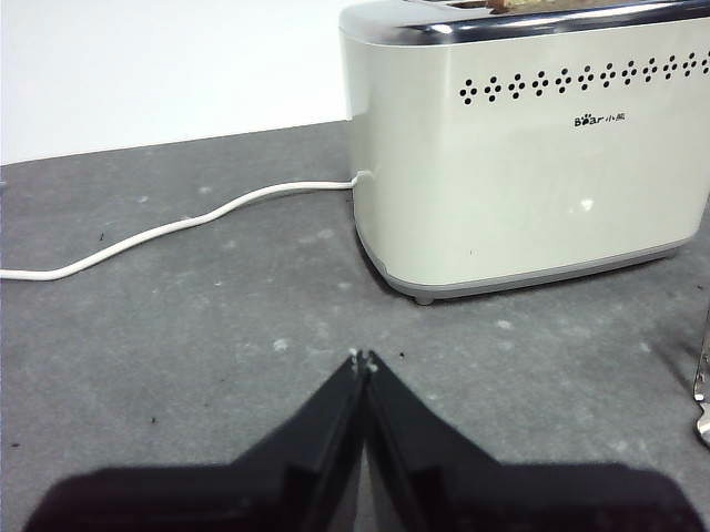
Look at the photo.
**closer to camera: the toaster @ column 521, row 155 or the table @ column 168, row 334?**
the toaster

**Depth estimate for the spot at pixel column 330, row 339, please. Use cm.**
roughly 32.5 centimetres

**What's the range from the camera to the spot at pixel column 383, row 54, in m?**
roughly 0.268 metres

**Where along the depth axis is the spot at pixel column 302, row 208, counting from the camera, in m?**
roughly 0.493 metres

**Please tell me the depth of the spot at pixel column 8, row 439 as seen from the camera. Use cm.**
roughly 27.2 centimetres

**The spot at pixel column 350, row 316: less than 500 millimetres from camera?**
yes

